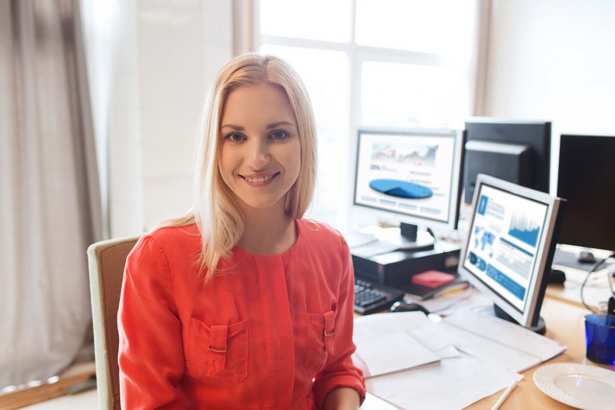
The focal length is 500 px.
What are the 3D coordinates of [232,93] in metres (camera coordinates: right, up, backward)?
(-0.14, 0.21, -0.94)

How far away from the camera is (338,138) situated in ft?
10.1

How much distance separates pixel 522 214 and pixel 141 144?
1.51 metres

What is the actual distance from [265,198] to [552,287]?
1297 millimetres

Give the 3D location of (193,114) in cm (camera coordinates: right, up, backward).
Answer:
(-51, 40, -224)

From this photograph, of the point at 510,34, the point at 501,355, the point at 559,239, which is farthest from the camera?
the point at 510,34

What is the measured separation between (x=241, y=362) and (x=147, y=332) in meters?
0.18

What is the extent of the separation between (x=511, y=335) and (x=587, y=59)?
91.7 inches

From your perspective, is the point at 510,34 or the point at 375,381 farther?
the point at 510,34

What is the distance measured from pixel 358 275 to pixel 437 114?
2.02 meters

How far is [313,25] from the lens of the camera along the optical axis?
2.83 metres

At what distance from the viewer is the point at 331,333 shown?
42.0 inches

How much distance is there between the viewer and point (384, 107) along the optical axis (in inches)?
127

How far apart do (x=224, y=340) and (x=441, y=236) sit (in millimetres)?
2383

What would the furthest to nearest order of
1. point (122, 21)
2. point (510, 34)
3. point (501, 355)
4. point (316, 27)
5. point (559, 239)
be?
1. point (510, 34)
2. point (316, 27)
3. point (122, 21)
4. point (559, 239)
5. point (501, 355)

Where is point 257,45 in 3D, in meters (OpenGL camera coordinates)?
(-0.25, 0.78, -2.46)

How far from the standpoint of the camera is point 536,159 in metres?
1.68

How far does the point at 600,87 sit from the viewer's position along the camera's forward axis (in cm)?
295

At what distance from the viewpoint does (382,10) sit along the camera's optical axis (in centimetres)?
308

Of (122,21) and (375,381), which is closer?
(375,381)

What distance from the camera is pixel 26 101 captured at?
6.85ft

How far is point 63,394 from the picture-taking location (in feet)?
7.34
